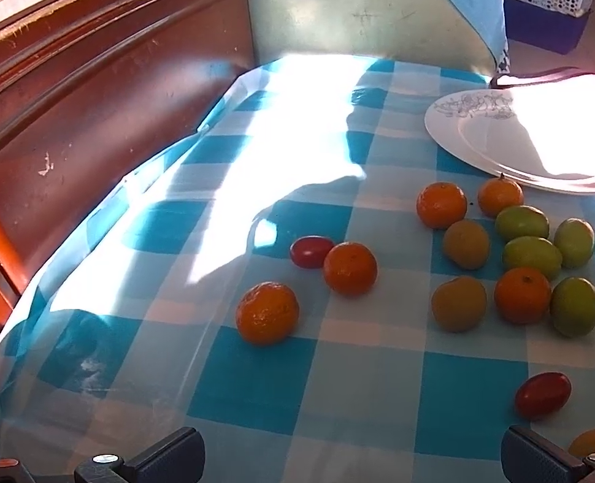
dist the blue-and-white checked tablecloth located at (372, 388) to the white plate located at (513, 143): 10.7 inches
the wooden headboard located at (65, 100) distance from viewpoint: 11.0 inches
front-most of the white plate located at (513, 143), the blue-and-white checked tablecloth located at (372, 388): the blue-and-white checked tablecloth
sensor-to-point (466, 415) distance: 7.6 inches
point (105, 442) depth (from camera): 8.0 inches
point (457, 444) z-depth: 7.1 inches
point (105, 442)–the wooden headboard located at (65, 100) distance: 8.8 inches
